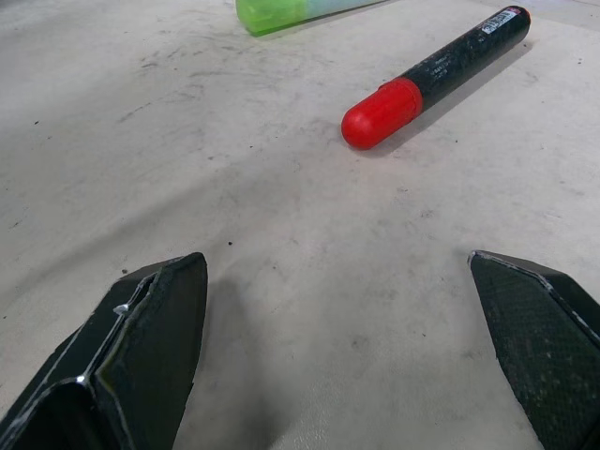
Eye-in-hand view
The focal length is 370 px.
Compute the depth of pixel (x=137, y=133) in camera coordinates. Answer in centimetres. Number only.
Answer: 15.4
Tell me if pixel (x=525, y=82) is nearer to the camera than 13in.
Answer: yes
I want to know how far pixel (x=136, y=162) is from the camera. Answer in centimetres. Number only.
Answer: 14.1
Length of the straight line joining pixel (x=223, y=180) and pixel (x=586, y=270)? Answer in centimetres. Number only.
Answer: 11.5
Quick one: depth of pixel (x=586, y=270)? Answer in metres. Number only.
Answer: 0.102
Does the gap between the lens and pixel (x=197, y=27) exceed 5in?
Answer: yes
